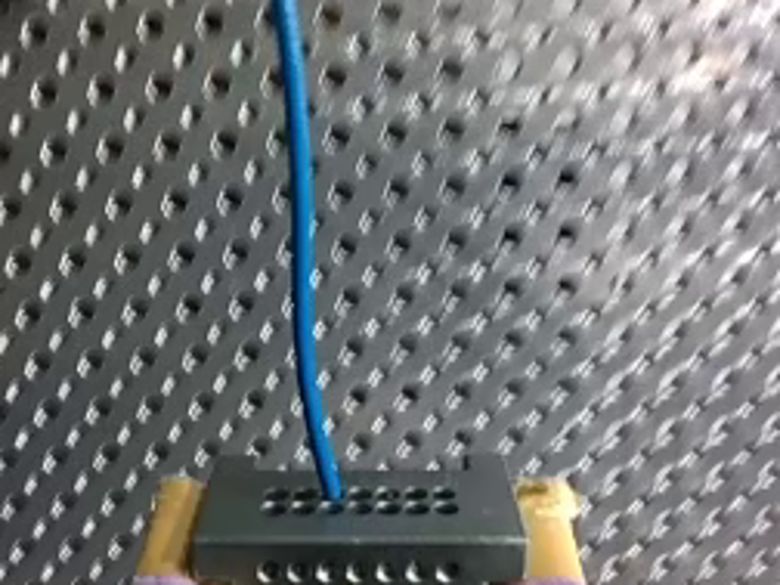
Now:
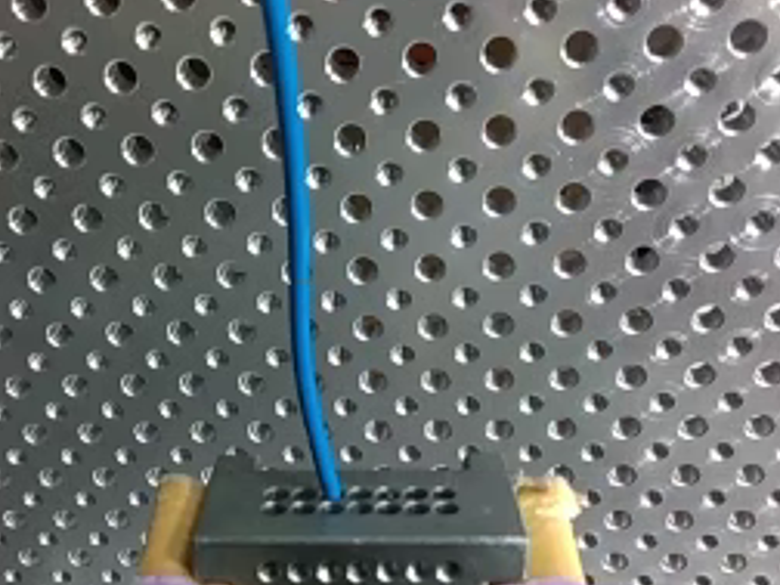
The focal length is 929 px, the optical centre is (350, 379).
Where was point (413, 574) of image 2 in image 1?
moved
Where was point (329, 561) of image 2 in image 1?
moved
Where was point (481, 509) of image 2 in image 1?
on the gripper
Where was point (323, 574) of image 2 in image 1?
moved
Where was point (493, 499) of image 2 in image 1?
on the gripper
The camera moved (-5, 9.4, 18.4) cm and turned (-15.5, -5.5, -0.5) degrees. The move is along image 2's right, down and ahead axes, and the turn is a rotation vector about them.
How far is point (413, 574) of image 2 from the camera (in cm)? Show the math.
Same point in image 1: it moved, so can't triangulate
Depth ≈ 11.2 cm
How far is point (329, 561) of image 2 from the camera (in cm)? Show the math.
Same point in image 1: it moved, so can't triangulate
Depth ≈ 11.1 cm
